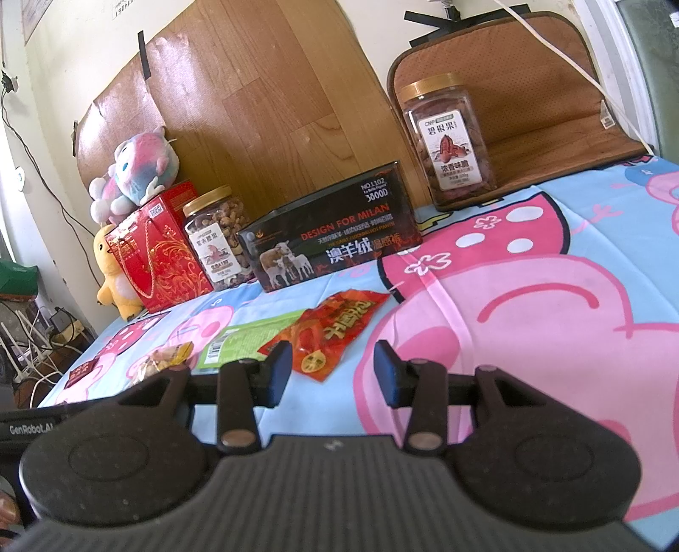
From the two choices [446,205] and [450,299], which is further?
[446,205]

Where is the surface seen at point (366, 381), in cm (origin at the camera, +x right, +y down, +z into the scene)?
(2.0, 6.2, 17.2)

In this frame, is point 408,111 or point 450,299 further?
point 408,111

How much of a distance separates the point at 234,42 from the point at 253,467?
23.61 inches

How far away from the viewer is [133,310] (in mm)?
621

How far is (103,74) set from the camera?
0.492m

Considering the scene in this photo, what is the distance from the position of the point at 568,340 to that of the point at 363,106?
1.479 ft

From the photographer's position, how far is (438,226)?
0.337 m

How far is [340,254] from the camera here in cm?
33.8

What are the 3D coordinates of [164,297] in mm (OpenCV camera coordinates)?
(-319, 48, 548)

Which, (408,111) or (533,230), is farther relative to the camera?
(408,111)

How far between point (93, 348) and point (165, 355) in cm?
46.6

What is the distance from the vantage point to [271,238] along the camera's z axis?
34.9 cm

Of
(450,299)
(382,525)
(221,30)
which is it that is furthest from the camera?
(221,30)

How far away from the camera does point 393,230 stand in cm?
31.3

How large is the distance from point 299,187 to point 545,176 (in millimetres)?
395

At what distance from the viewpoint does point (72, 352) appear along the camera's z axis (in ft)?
2.039

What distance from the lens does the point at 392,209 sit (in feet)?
1.001

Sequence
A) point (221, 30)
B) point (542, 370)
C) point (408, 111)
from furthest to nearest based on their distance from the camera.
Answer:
point (221, 30) → point (408, 111) → point (542, 370)

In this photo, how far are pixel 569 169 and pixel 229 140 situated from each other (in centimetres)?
54.3

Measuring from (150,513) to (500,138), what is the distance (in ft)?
1.751

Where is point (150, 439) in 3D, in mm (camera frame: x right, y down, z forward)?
(-36, 34, 49)

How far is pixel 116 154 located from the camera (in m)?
0.505
